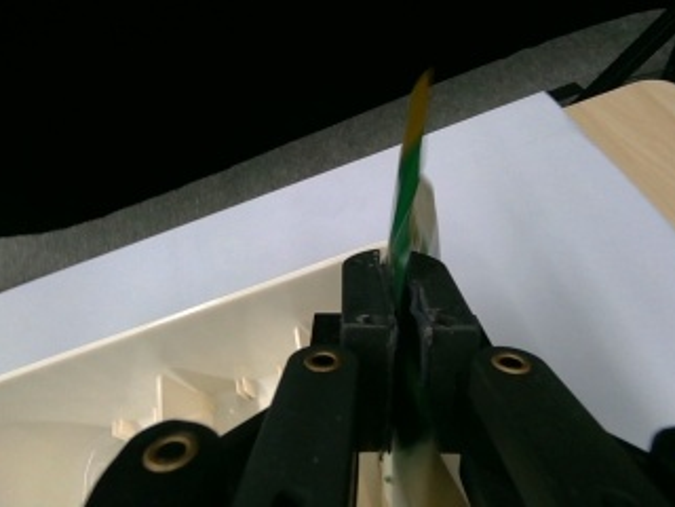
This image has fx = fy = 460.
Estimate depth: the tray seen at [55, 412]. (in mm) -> 236
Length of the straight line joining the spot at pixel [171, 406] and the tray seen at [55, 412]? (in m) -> 0.07
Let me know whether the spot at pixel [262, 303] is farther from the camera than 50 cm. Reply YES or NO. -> NO
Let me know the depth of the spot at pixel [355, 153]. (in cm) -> 125
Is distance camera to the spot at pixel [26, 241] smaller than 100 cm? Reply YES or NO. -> NO
